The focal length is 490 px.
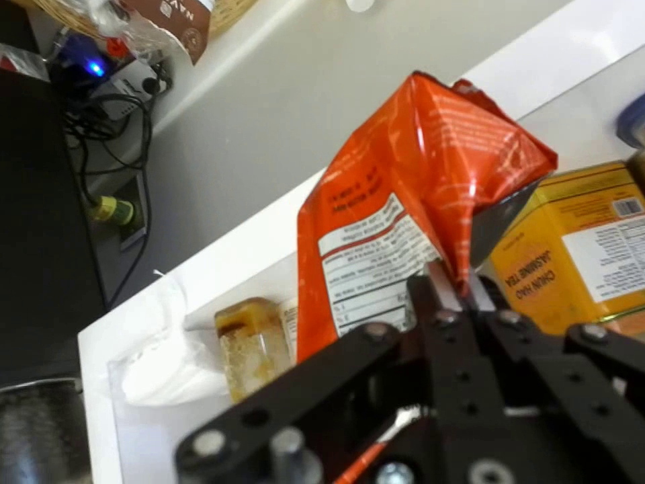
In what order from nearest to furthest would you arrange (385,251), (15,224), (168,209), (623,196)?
1. (385,251)
2. (623,196)
3. (15,224)
4. (168,209)

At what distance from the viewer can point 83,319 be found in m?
0.49

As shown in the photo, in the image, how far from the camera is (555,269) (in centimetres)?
29.9

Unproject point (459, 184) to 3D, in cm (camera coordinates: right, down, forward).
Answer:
(4.2, -1.8, 14.8)

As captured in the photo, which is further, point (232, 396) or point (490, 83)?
point (232, 396)

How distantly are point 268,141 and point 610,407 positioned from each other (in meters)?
0.57

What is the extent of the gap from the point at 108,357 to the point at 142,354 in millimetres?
40

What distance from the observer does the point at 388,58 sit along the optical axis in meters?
0.53

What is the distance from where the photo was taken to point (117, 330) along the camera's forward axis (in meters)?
0.40

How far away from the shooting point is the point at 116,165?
2.595 feet

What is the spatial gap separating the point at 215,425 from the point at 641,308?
0.29m

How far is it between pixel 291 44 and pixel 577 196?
42.8cm

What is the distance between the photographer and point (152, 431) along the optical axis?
15.97 inches

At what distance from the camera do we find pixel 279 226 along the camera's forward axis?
12.60 inches

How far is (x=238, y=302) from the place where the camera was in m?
0.37

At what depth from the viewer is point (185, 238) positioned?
69.9cm

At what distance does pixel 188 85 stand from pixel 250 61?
11.4 cm

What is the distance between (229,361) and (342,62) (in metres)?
0.37

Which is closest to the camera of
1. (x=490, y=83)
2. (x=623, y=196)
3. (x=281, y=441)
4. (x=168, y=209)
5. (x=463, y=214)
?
(x=281, y=441)

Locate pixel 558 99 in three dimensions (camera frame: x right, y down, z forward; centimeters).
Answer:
(11.1, -6.7, 22.5)

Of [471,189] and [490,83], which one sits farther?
[490,83]

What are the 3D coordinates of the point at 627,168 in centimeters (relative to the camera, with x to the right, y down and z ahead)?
(21.5, -5.2, 33.4)

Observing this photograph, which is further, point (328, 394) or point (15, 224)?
point (15, 224)
